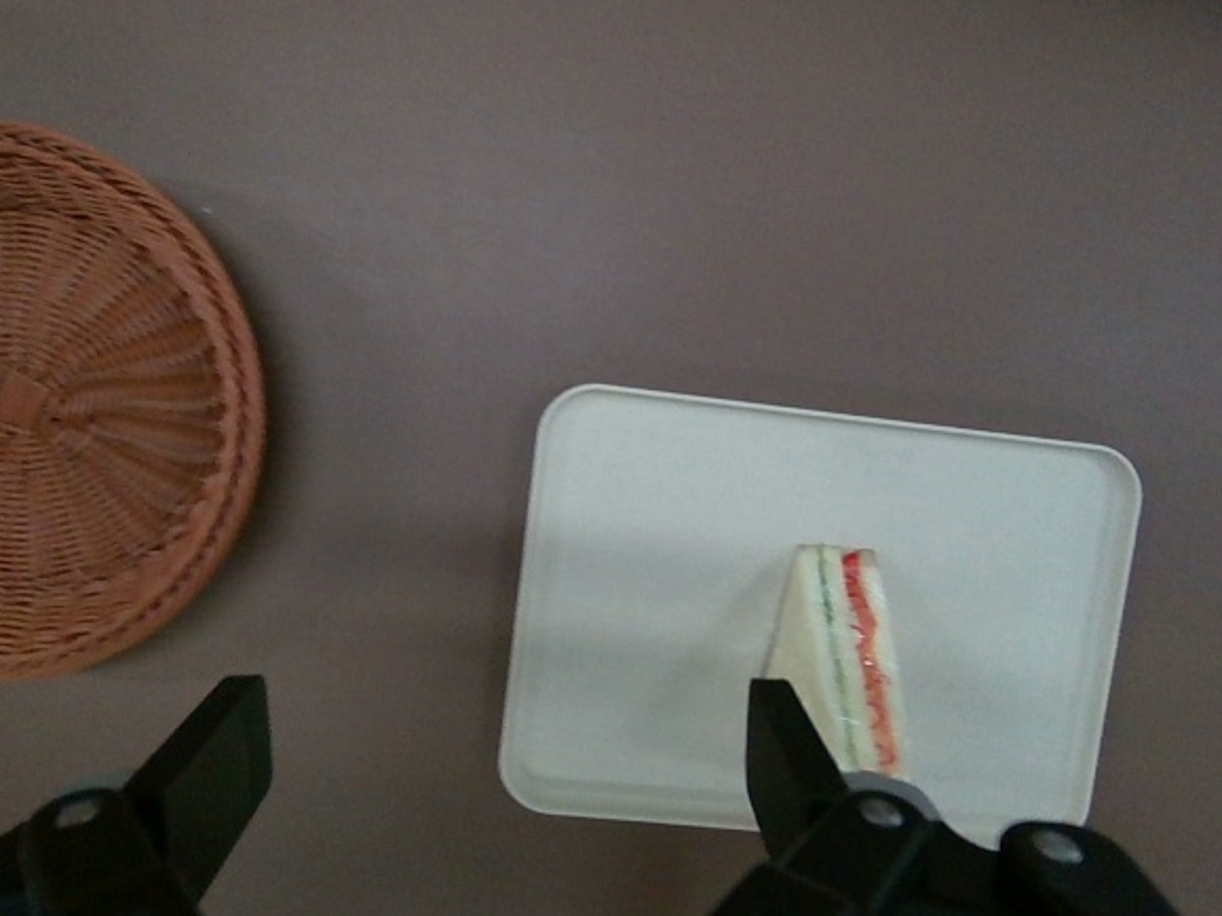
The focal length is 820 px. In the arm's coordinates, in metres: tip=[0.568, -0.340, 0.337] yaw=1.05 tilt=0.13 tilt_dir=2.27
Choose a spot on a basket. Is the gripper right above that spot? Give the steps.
Basket: pixel (41, 395)
Where the gripper would land: (528, 490)
Offset right in the picture ≈ -0.273 m
Offset up in the picture ≈ 0.059 m
Picture right, in the arm's axes = (cos(yaw), sin(yaw)) = (cos(1.05), sin(1.05)) = (0.498, 0.867)
Picture up, in the arm's axes = (-sin(yaw), cos(yaw)) = (-0.867, 0.498)
Move = offset right * picture right + offset up * picture up = -0.273 * (0.498, 0.867) + 0.059 * (-0.867, 0.498) = (-0.187, -0.207) m
Goal = tip + move = (0.568, -0.340) + (-0.187, -0.207) = (0.381, -0.547) m
Distance to move = sqrt((-0.187)^2 + (-0.207)^2) = 0.279 m
Lined up (within 0.02 m)? 0.279 >= 0.02, so no
